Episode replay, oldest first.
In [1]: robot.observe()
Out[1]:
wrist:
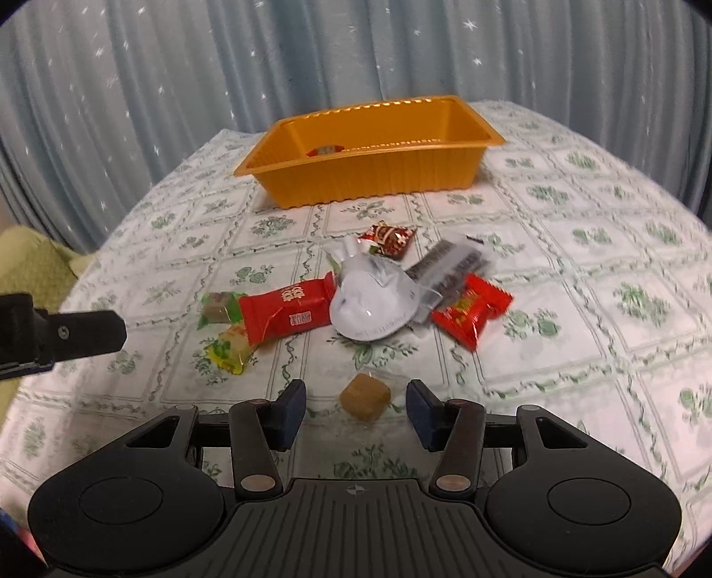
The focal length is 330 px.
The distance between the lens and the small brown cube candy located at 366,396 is 165 millimetres.
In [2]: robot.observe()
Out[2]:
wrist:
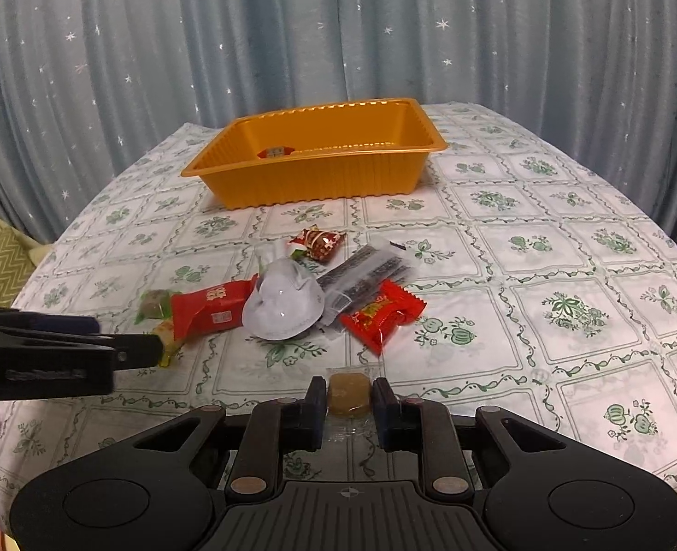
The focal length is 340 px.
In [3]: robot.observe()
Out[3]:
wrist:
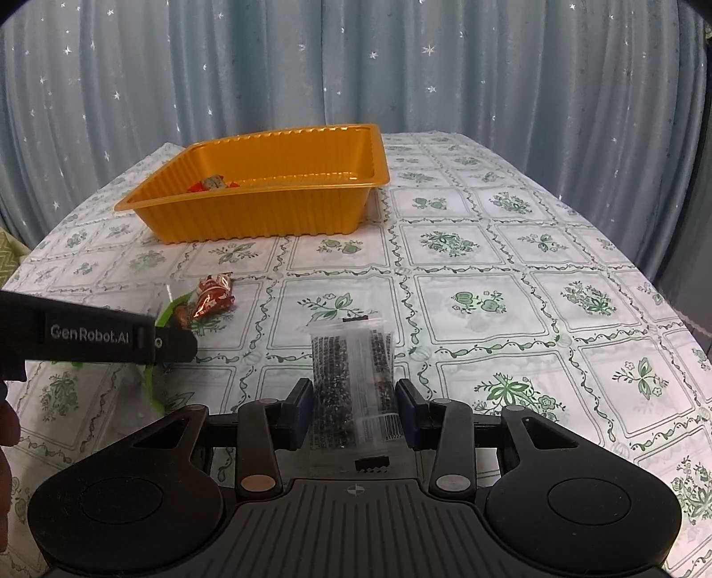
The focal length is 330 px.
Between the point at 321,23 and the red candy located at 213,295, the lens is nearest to the red candy located at 213,295.
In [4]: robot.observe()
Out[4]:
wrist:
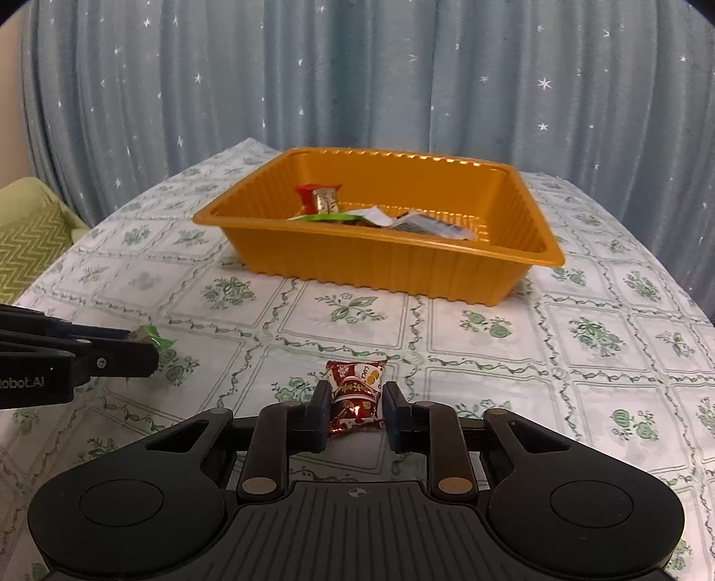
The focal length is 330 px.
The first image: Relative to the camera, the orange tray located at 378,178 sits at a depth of 321 millimetres.
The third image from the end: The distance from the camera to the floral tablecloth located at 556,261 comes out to 247 millimetres.
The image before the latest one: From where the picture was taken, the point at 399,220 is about 333 millimetres away.
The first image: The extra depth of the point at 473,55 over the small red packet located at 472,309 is 433 millimetres.
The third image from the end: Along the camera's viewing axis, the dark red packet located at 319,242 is 280 millimetres out.
